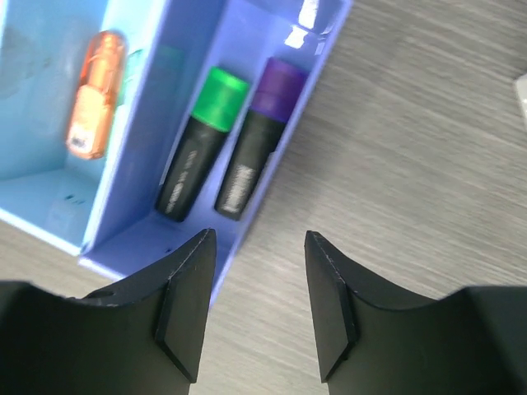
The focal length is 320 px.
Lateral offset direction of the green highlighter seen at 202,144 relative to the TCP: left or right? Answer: The green highlighter seen at 202,144 is positioned to the gripper's left.
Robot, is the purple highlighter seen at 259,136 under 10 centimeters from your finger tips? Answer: yes
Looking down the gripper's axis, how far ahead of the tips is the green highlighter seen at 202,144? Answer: The green highlighter seen at 202,144 lies ahead of the gripper tips, along the gripper axis, by 2.9 inches.
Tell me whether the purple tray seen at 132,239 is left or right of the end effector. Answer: With the gripper as reference, the purple tray seen at 132,239 sits to the left.
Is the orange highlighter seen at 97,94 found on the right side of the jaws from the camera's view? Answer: no
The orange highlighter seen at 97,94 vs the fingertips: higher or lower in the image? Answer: In the image, the orange highlighter seen at 97,94 appears higher than the fingertips.
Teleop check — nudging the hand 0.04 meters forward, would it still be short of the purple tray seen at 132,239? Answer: no
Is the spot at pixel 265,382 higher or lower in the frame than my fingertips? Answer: In the frame, the spot at pixel 265,382 appears lower than the fingertips.
